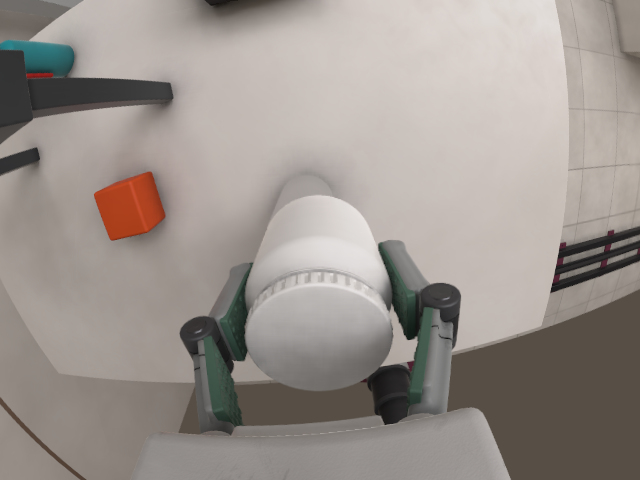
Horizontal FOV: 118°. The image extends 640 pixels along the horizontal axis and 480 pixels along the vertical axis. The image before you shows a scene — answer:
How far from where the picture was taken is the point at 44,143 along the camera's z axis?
0.29 meters

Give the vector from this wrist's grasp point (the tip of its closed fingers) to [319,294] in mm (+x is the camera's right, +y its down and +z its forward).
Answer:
(0, -3, -56)

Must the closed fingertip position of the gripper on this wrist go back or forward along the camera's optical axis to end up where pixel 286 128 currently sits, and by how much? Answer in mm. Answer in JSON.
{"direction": "forward", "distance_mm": 148}

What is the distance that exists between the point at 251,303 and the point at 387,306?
58 millimetres

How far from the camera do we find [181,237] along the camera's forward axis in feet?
1.16

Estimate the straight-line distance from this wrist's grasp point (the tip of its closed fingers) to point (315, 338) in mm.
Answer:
50

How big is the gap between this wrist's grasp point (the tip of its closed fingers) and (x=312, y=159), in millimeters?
193

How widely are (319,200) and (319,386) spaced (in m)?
0.09

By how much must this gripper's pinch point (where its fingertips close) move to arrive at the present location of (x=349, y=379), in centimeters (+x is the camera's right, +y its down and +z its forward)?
(1.3, 3.7, -3.8)

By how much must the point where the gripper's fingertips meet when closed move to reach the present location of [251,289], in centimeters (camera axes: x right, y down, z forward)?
(-2.8, 0.0, -3.1)

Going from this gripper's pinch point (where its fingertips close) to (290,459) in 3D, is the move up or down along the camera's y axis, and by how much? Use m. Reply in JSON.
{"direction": "down", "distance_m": 0.021}

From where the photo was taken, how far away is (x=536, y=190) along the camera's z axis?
1.080ft

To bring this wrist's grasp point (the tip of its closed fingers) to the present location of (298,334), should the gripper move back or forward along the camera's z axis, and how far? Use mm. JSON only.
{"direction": "back", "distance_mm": 48}

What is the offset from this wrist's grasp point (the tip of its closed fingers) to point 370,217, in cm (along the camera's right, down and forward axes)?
(5.7, -4.6, 18.9)

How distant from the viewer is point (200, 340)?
0.11 metres

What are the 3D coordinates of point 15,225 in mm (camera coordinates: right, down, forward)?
(-510, -24, 343)

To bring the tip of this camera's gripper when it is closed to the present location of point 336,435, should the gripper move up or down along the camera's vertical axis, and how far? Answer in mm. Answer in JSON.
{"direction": "down", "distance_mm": 17}

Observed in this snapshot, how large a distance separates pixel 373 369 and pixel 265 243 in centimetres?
7.3

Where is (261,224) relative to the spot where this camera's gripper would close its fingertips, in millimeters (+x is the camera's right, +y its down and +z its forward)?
(-66, -39, 191)

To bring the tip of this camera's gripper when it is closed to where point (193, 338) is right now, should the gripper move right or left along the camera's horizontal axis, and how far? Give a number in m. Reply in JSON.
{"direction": "left", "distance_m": 0.048}
